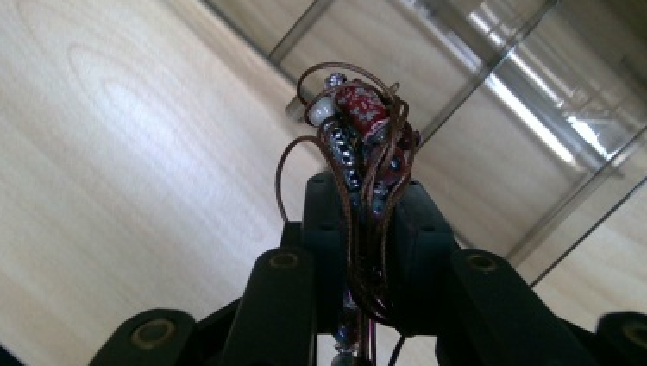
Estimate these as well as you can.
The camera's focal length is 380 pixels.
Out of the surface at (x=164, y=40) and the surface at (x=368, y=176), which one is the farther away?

The surface at (x=164, y=40).

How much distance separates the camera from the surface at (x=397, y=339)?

18.6 cm.

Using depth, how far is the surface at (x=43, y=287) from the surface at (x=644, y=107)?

30.2 cm.

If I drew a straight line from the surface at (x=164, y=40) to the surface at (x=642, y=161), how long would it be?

23.0 cm.

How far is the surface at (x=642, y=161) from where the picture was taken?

17.3 cm.

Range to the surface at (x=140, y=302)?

18.8 cm.

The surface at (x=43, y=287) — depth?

18.8 cm.

